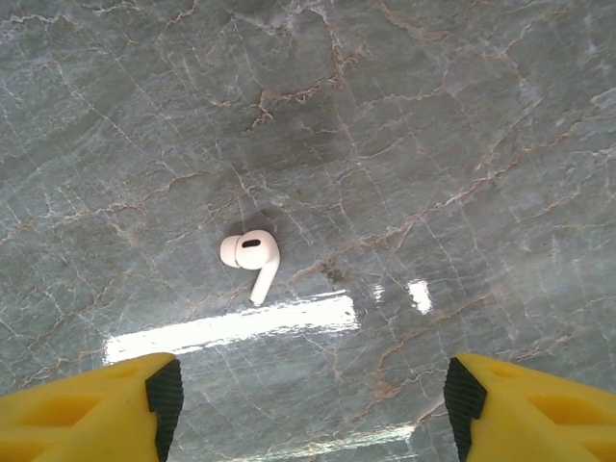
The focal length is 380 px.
- am i right that pixel (138, 348) is further from camera than pixel (263, 24)
(yes/no)
- Yes
- is pixel (186, 424) more distant from the lens than pixel (77, 193)
(yes/no)
- Yes
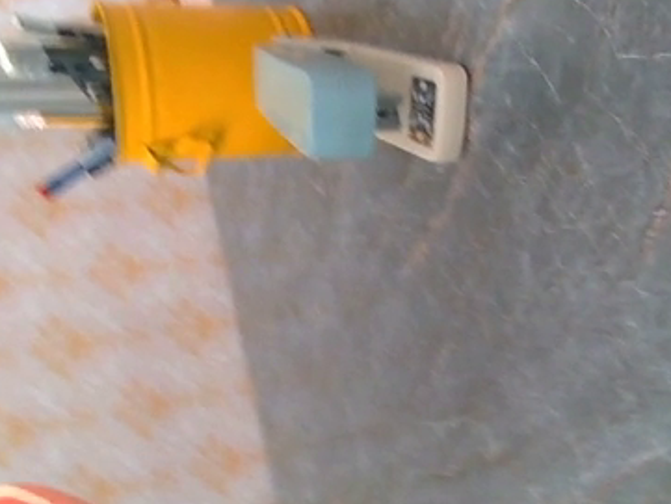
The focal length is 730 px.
- am i right that pixel (235, 25) is further from camera than pixel (445, 445)
(yes/no)
- Yes
- is pixel (391, 108) more distant from the lens than pixel (584, 84)
(yes/no)
- Yes
